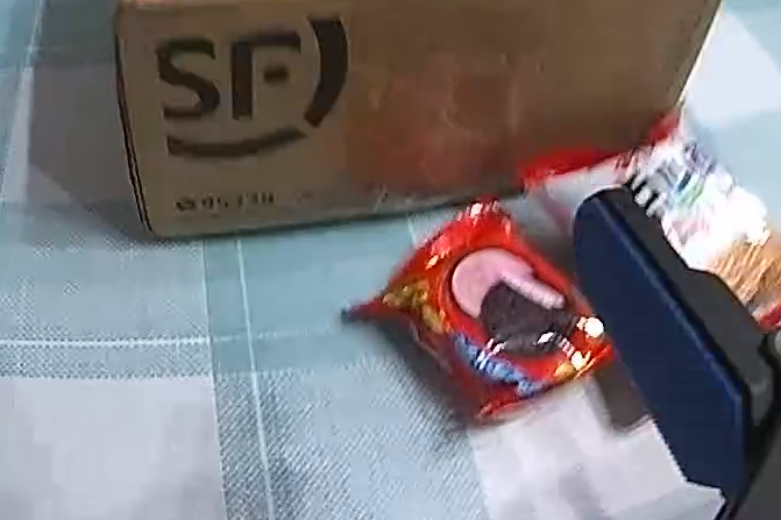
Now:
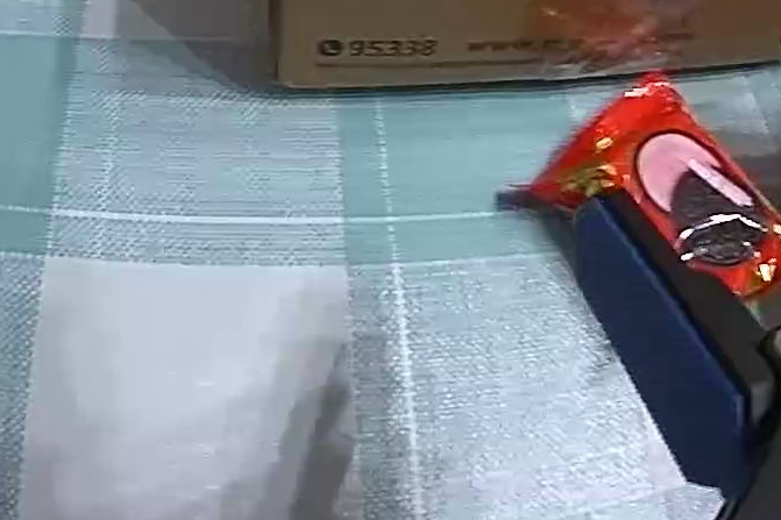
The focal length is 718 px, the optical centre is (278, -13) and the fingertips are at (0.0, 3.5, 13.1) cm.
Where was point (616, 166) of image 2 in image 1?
[433, 283]
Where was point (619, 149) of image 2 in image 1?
[440, 268]
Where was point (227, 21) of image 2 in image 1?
[117, 181]
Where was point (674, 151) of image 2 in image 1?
[488, 265]
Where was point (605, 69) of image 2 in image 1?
[438, 197]
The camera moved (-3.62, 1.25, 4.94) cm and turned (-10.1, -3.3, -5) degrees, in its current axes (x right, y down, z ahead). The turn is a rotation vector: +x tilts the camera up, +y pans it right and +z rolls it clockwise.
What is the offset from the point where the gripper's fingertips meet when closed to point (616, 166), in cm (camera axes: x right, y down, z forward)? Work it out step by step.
Match in image 1: (433, 283)
Lens distortion: too large to triangulate
Depth by eye ~ 18.1 cm
Right of the camera ~ 9.5 cm
Down from the camera ~ 5.0 cm
From the fingertips = (right, down, depth) - fingertips = (9.5, 5.0, 18.1) - (0.0, 3.5, 13.1) = (9.5, 1.5, 5.0) cm
Between the fingers? no
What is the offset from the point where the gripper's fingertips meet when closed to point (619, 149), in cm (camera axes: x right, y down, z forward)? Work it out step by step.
Match in image 1: (440, 268)
Lens distortion: too large to triangulate
Depth by eye ~ 18.5 cm
Right of the camera ~ 9.8 cm
Down from the camera ~ 4.6 cm
From the fingertips = (right, down, depth) - fingertips = (9.8, 4.6, 18.5) - (0.0, 3.5, 13.1) = (9.8, 1.1, 5.4) cm
Between the fingers? no
